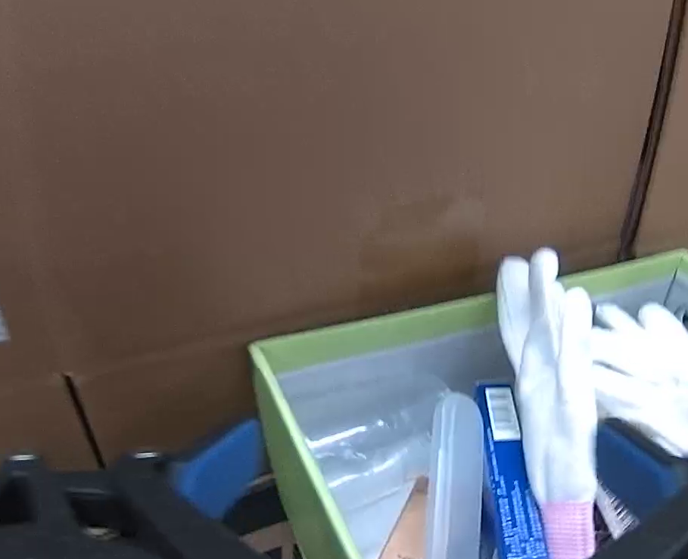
Input: As seen in the photo, which lies farther from the camera: the spot at (272, 203) or the spot at (457, 368)?
Output: The spot at (457, 368)
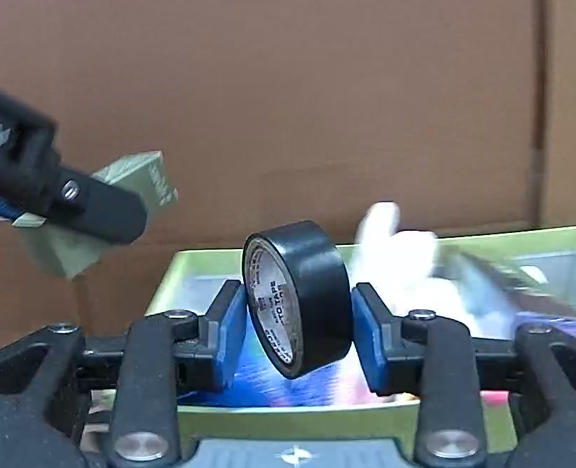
Input: As seen in the photo, which lies farther from the camera: the spot at (300, 302) or the spot at (439, 235)?
Output: The spot at (439, 235)
